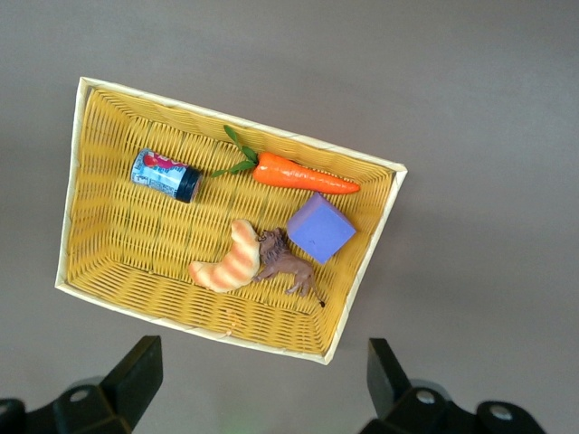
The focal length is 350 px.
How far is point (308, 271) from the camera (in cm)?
49.4
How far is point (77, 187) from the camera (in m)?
0.429
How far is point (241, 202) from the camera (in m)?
0.490
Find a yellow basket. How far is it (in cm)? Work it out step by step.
Pixel: (76, 190)
Edge pixels: (68, 185), (366, 267)
Size in pixels = sqrt((366 - 68)^2 + (267 - 185)^2) = 309 px
True size ≈ 38.1 cm
Distance from the camera = focal length * true size / size in pixels = 350 * 38.1 / 309 = 43.2 cm
